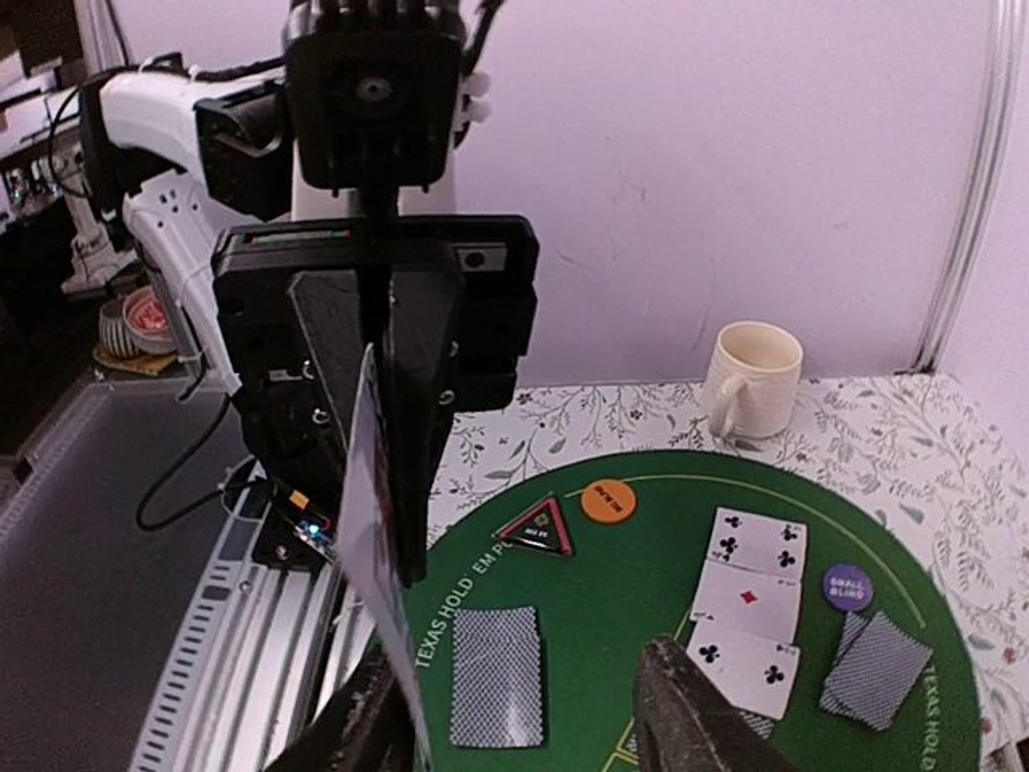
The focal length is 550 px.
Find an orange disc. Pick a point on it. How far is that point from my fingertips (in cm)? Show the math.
Where the fingertips would meet: pixel (524, 662), depth ≈ 9.3 cm
Orange disc: pixel (608, 499), depth ≈ 47.4 cm
Forward = object depth - fingertip depth = 47.4 - 9.3 = 38.1 cm
Right of the fingertips ≈ 8.0 cm
Down from the fingertips ≈ 5.1 cm
Total distance = √(forward² + right² + down²) = √(38.1² + 8.0² + 5.1²) = 39.3 cm
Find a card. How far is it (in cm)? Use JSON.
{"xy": [756, 542], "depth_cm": 42.0}
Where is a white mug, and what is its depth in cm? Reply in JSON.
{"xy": [748, 398], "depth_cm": 50.1}
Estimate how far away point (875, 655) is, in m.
0.315
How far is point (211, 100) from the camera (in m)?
0.230
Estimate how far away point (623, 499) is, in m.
0.473
